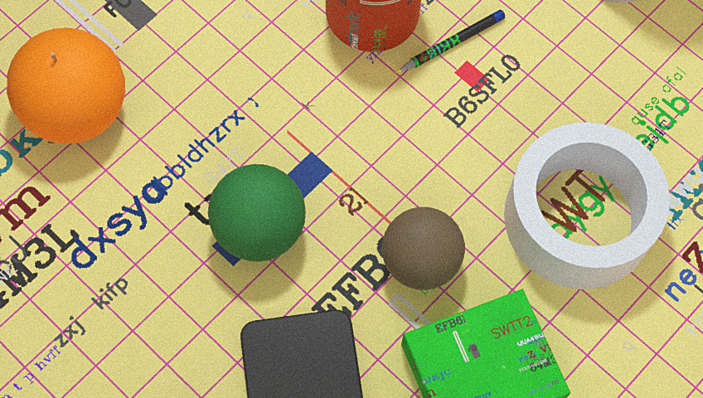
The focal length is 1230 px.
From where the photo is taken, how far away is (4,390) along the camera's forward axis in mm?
829

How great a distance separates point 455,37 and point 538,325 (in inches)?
9.22

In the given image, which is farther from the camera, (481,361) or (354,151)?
(354,151)

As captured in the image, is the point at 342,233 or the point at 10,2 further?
the point at 10,2

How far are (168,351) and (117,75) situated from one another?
0.195 m

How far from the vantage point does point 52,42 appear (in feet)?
2.764

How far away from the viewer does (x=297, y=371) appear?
2.719ft

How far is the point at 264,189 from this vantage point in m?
0.814

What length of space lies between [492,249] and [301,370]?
161 mm

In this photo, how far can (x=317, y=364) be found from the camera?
831 millimetres

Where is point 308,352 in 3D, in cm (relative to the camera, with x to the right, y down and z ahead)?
(-2.9, 10.4, 83.4)

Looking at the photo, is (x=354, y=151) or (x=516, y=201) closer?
(x=516, y=201)

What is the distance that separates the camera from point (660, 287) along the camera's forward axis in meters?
0.864

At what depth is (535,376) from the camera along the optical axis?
808 mm

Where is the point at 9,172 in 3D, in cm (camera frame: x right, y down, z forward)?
(-24.6, -1.9, 88.6)

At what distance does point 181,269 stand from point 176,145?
0.311 ft

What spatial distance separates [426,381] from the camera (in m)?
0.806
